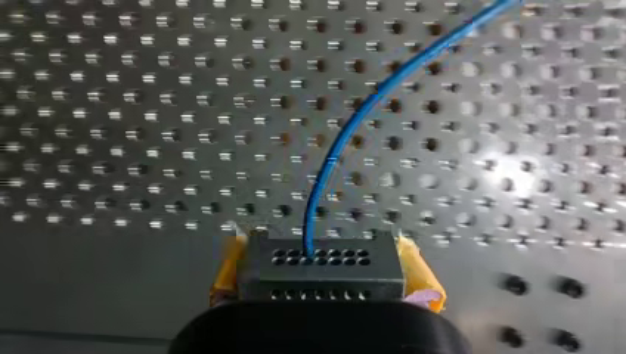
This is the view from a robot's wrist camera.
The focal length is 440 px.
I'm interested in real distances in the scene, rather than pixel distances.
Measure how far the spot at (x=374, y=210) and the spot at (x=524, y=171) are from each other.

about 8.2cm

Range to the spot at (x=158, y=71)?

about 24.1cm

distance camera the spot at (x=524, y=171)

about 23.8cm

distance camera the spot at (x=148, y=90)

about 24.3cm

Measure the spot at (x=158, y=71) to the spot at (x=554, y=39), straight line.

about 20.9cm

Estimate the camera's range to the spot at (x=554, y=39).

about 23.0cm

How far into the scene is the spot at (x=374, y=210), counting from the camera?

about 24.4cm

